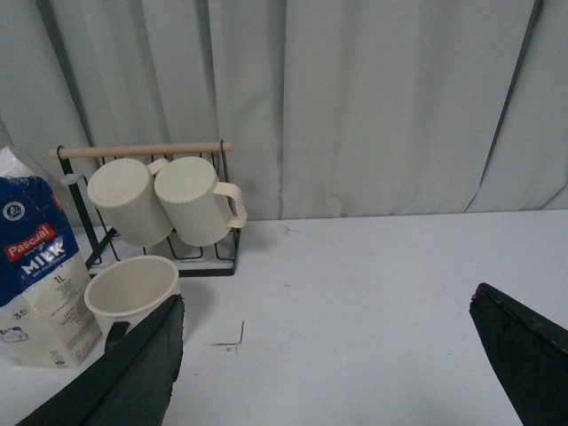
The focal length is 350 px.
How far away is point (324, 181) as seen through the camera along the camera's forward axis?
58.6 cm

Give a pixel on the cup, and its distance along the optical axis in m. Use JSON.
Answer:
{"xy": [130, 287], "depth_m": 0.419}

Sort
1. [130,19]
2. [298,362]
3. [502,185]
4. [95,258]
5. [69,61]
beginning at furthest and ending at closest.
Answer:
[502,185], [95,258], [69,61], [130,19], [298,362]

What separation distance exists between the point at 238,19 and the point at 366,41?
6.57 inches

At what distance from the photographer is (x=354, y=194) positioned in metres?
0.608

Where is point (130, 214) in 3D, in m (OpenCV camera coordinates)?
(-0.183, -0.004, 0.420)

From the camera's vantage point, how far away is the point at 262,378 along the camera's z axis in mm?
367

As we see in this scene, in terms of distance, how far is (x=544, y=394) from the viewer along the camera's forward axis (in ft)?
0.238

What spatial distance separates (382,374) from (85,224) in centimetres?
45.2

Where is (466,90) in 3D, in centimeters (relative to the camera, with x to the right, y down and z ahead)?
(25.5, -17.7, 49.1)

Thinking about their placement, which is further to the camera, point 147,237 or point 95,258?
point 95,258

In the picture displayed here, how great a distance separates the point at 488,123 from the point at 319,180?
0.264m

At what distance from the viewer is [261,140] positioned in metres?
0.534

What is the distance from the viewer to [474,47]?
458 millimetres

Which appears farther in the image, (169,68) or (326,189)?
(326,189)

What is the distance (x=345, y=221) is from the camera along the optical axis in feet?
2.072

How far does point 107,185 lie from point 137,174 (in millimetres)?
35

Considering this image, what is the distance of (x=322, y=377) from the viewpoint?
36.6 centimetres
